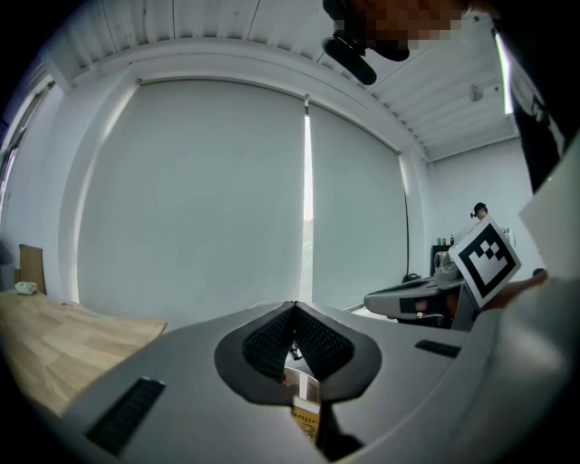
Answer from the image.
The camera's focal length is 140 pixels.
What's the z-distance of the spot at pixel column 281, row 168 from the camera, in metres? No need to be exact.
0.97 m, roughly.
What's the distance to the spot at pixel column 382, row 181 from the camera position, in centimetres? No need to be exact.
Looks like 145 cm.
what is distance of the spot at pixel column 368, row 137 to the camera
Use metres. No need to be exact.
1.43 m from the camera.
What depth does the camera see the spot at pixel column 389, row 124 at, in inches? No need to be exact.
It's roughly 52 in from the lens.
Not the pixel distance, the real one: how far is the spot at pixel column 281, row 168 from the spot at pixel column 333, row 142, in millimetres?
Estimated: 650 mm.
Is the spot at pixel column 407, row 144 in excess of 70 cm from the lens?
Yes.
